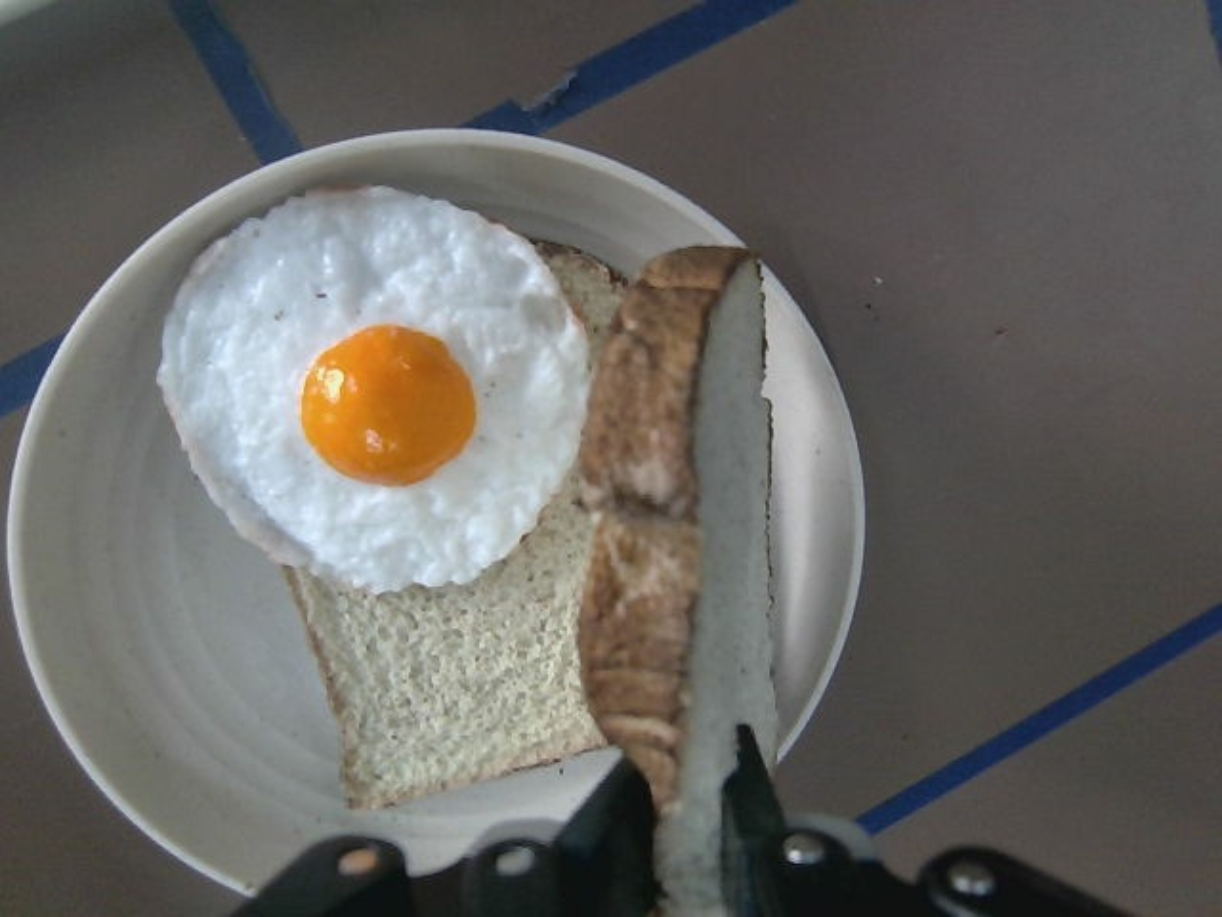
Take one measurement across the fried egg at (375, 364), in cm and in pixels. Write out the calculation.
Physical size ~ 8.8 cm
Edges: (323, 575), (418, 195)
Size in the image = sqrt((418 - 323)**2 + (575 - 195)**2) = 392 px
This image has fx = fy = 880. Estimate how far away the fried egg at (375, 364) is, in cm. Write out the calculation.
Depth = focal length * physical size / size in the image = 880 * 8.8 / 392 = 19.8 cm
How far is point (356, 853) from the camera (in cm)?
10.7
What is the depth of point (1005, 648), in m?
0.276
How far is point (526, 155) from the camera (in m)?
0.188
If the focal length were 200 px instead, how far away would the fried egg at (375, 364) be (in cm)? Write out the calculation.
Depth = focal length * physical size / size in the image = 200 * 8.8 / 392 = 4.5 cm
